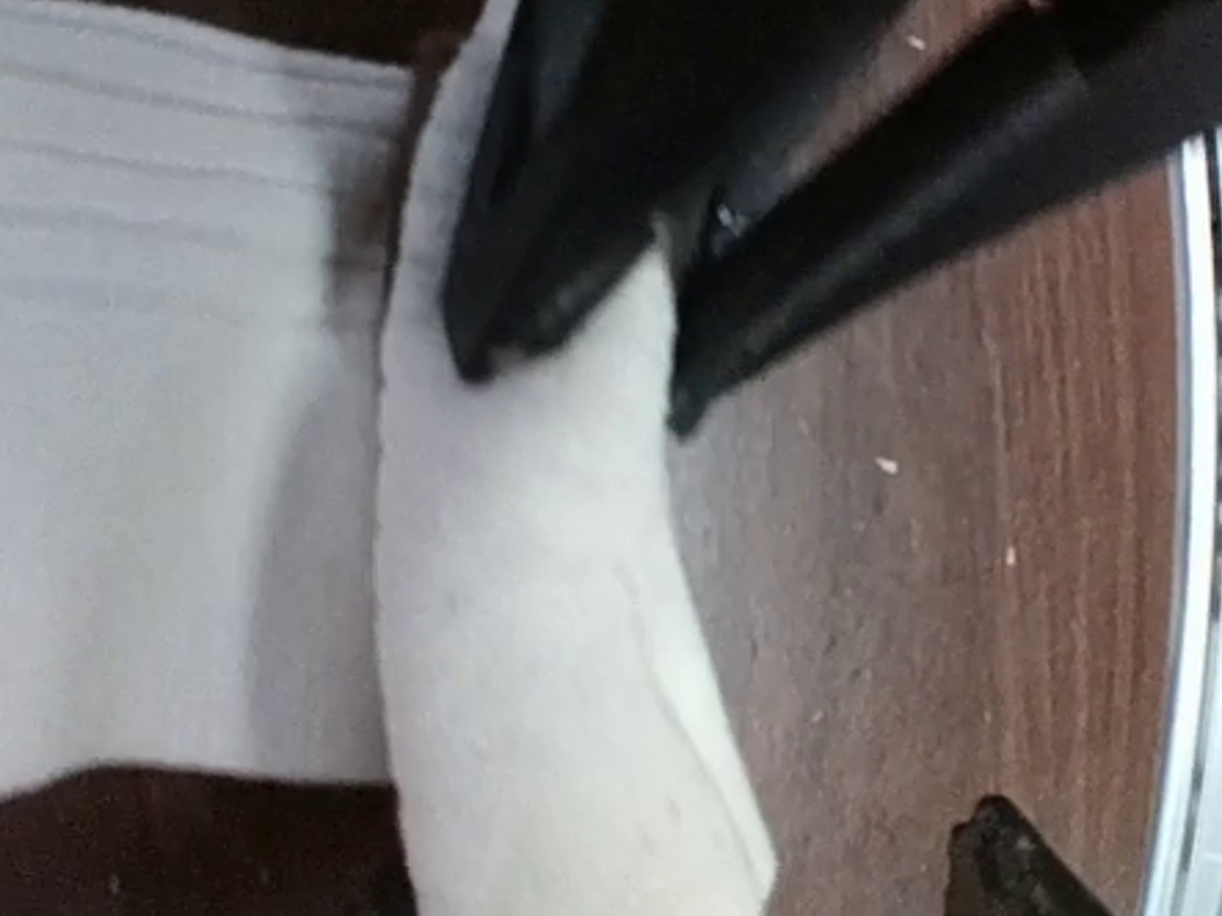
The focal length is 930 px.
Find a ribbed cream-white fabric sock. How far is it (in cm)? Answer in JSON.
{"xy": [580, 826], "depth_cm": 6.7}
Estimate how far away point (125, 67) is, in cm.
7.8
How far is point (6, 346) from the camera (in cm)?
7.3
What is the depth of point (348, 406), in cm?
9.2
